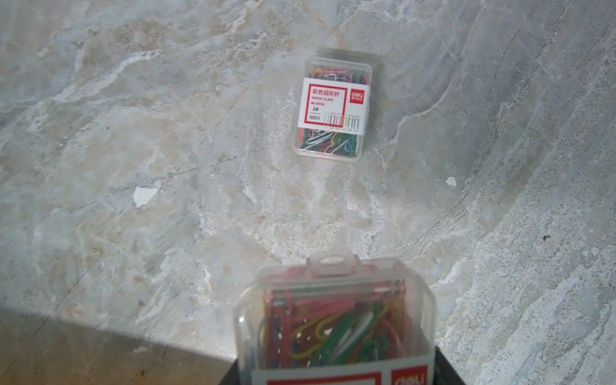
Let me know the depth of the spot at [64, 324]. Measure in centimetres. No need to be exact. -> ~24 centimetres.
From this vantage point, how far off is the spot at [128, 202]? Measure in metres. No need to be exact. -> ~0.25 metres.
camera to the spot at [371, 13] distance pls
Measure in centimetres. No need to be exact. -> ~24 centimetres.
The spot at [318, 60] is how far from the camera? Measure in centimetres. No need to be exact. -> ~24 centimetres.
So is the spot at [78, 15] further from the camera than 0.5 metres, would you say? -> No.
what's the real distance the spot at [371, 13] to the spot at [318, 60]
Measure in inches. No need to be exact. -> ~2 inches.
